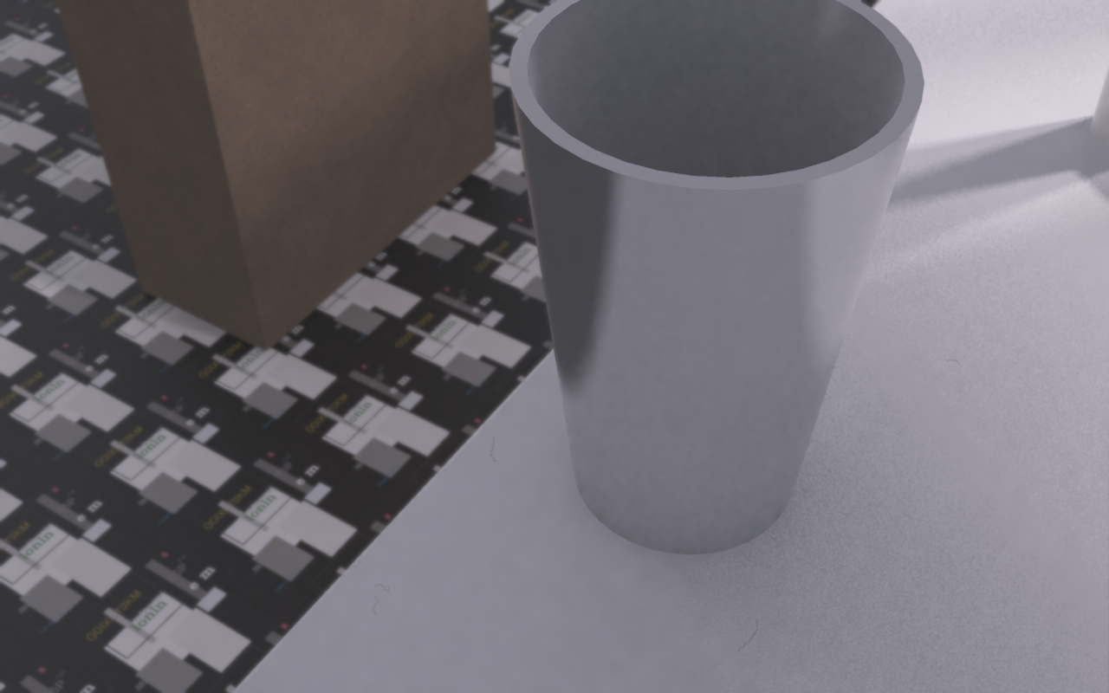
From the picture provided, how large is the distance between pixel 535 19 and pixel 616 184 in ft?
0.149

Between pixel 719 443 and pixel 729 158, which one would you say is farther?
pixel 729 158

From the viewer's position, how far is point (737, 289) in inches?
8.36

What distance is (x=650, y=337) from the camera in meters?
0.224

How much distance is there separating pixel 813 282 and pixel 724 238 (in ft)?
0.070

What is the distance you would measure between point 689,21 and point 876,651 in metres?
0.122

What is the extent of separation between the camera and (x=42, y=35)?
7.282ft

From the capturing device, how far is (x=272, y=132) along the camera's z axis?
152.1 centimetres

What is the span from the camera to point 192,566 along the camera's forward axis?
4.708 ft

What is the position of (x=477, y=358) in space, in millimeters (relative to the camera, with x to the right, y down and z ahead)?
(-93, 14, 1657)

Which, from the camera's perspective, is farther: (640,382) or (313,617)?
(313,617)

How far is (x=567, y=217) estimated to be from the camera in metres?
0.215

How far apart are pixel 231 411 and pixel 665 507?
4.590 ft

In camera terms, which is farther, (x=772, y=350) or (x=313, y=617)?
(x=313, y=617)

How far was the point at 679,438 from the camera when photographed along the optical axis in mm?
242

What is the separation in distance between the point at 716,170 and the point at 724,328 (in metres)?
0.057

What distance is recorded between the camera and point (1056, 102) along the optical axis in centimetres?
38.4

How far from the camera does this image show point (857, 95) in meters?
0.237

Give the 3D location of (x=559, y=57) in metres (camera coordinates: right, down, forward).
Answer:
(0.001, -0.050, 0.237)

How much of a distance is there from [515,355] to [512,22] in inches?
30.95

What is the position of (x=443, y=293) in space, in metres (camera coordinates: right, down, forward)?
(-0.143, -0.068, 1.745)
